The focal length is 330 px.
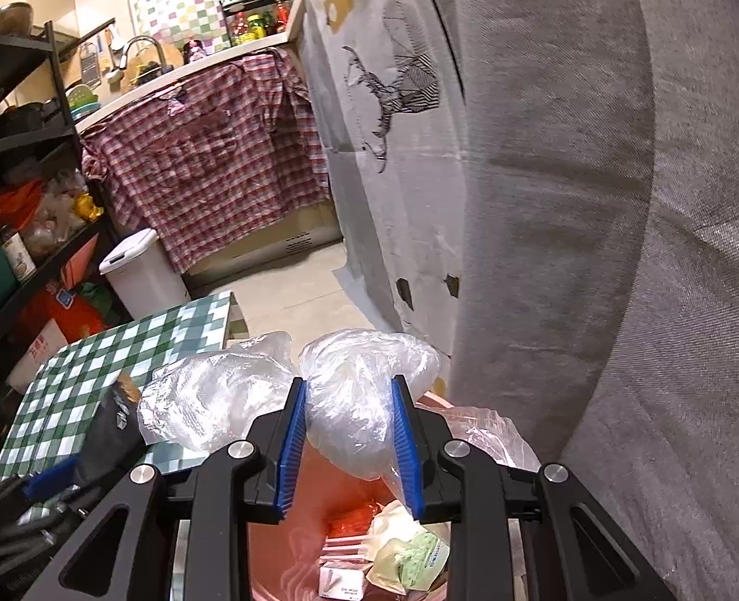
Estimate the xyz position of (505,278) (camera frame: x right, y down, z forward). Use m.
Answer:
(0.085, -0.014, 0.197)

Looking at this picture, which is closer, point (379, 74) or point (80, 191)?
point (379, 74)

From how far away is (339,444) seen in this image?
0.118m

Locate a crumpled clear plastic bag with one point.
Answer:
[359, 401]

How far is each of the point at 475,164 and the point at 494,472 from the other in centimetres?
16.6

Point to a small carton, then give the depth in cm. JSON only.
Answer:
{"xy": [343, 581], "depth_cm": 26.2}

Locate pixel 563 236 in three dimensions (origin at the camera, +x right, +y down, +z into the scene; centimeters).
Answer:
(10.7, -3.5, 15.9)

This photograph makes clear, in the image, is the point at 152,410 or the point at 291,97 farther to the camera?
the point at 291,97

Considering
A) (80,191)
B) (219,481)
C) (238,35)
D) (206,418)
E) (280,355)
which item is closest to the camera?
(219,481)

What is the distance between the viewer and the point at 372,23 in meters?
0.261

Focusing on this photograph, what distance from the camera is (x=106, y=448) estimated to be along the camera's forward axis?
12.6 centimetres

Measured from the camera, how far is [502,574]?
4.0 centimetres

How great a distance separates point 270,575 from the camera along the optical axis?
219 millimetres

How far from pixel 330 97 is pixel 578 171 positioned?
52.1 centimetres

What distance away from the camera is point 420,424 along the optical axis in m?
0.091

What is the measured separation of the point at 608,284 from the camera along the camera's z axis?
15.2 cm

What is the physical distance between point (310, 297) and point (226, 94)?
2.425 feet

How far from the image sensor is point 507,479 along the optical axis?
0.228 ft

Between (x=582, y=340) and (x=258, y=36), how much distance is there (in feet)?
5.383
